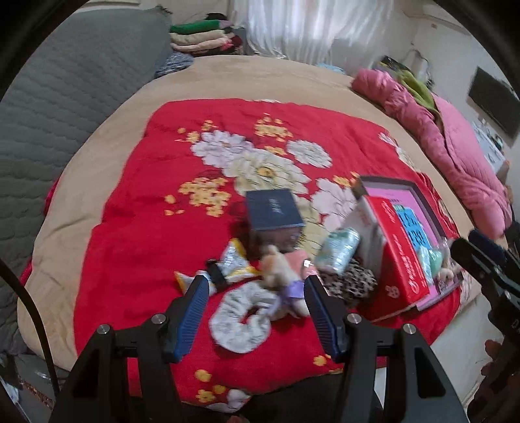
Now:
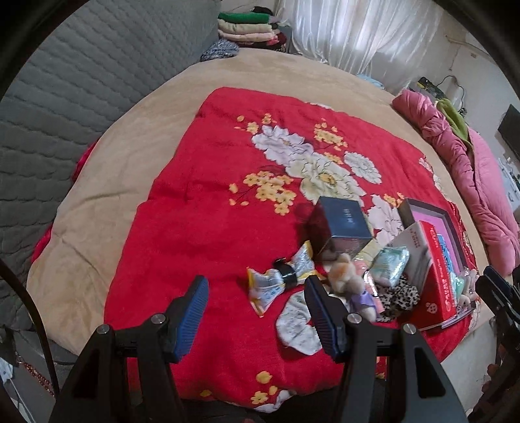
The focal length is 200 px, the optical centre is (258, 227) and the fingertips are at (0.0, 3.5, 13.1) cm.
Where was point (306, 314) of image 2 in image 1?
[237, 312]
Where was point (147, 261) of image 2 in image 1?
[101, 276]
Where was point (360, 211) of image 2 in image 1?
[292, 199]
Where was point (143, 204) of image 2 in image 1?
[97, 227]
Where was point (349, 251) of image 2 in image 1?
[285, 242]
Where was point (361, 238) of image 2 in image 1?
[290, 226]
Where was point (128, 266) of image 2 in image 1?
[87, 283]
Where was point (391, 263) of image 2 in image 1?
[337, 248]
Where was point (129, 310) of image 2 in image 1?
[91, 321]
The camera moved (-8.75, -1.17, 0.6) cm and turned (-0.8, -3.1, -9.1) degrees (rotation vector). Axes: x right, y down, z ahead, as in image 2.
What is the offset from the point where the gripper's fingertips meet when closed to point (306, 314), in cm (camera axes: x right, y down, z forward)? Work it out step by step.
Match in image 1: (237, 312)
Lens distortion: too large to triangulate
Depth ≈ 22.5 cm
Right of the camera ≈ 5.9 cm
Down from the camera ≈ 10.8 cm
From the fingertips = (right, down, depth) − fingertips = (5.9, 10.8, 22.5) − (0.0, 3.5, 13.1) = (5.9, 7.3, 9.4) cm
Would the fingertips close on that exact spot? no
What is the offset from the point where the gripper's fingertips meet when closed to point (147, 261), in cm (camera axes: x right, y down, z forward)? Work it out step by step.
Match in image 1: (101, 276)
Lens distortion: too large to triangulate
Depth ≈ 23.3 cm
Right of the camera ≈ -14.6 cm
Down from the camera ≈ 4.5 cm
From the fingertips = (right, down, depth) − fingertips = (-14.6, 4.5, 23.3) − (0.0, 3.5, 13.1) = (-14.6, 1.0, 10.2) cm
Would the fingertips close on that exact spot? no
